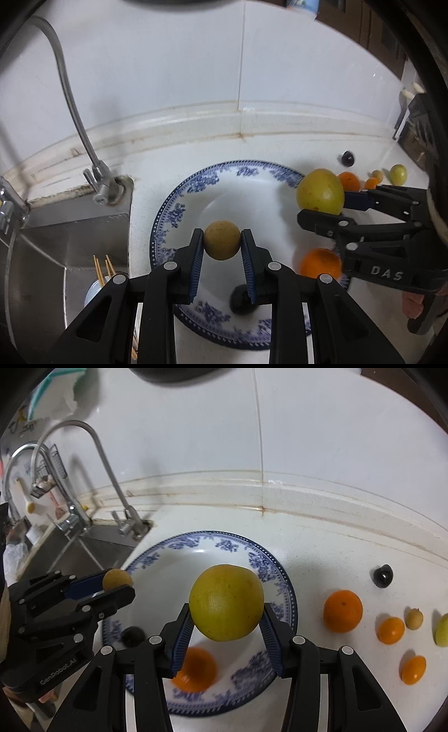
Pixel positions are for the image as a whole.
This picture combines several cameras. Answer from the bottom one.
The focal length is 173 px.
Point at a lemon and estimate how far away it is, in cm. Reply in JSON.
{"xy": [226, 602], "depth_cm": 9.3}
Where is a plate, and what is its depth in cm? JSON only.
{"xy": [288, 594], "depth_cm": 15.8}
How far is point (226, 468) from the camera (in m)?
0.25
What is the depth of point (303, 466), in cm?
20.6
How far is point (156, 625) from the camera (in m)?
0.16
